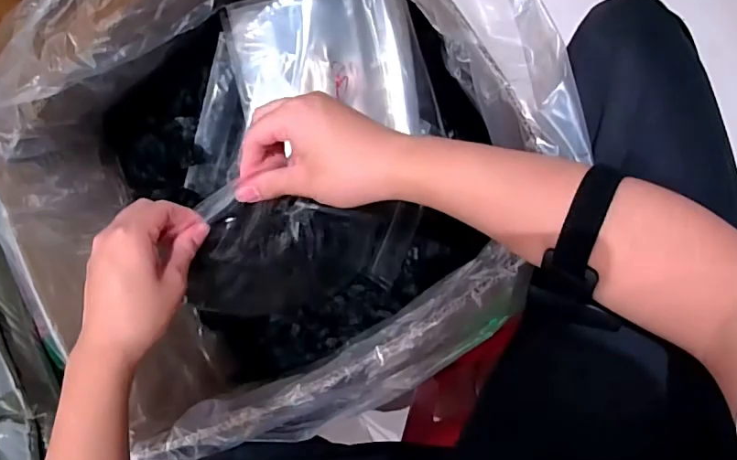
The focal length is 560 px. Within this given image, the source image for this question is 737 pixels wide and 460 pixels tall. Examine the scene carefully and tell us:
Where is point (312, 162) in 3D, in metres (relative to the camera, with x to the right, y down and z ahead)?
(-0.036, -0.045, 0.367)

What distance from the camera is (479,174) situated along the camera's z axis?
328 mm

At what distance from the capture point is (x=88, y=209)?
610mm

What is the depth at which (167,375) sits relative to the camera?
59.1 cm

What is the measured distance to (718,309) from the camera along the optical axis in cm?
25.5

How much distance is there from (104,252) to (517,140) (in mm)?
291

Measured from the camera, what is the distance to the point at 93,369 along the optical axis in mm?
325

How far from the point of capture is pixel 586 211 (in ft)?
0.979

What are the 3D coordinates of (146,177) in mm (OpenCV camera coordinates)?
(-301, -80, 730)

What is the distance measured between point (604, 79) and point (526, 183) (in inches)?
5.81

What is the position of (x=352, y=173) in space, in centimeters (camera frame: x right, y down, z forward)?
(-1.0, -3.6, 36.1)

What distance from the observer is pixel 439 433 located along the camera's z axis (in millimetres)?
629

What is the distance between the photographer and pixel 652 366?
1.145 feet

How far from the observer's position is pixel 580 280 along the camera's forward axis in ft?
1.027
